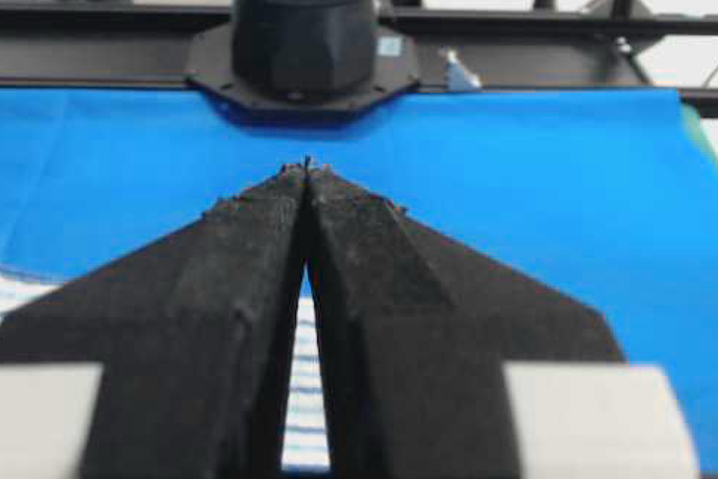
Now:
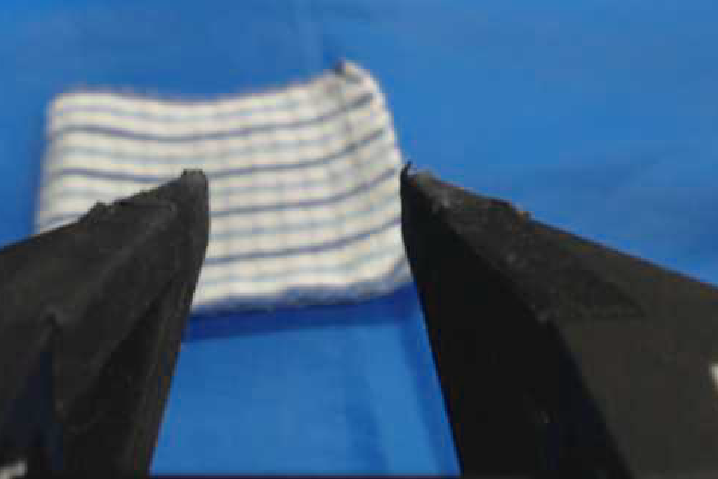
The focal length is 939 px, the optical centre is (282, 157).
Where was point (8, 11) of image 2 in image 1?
[153, 200]
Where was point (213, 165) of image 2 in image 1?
hidden
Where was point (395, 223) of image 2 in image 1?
hidden
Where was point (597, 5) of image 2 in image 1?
[654, 258]
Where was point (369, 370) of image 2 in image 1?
out of view
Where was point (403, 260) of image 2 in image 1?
hidden
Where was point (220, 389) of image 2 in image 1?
out of view
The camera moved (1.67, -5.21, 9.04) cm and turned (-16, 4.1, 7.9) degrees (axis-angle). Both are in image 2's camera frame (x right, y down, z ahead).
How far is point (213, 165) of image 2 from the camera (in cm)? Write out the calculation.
In image 1: hidden, so can't triangulate
Estimated depth ~ 46.4 cm
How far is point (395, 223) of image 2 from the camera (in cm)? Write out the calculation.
In image 1: hidden, so can't triangulate
Estimated depth ~ 41.9 cm
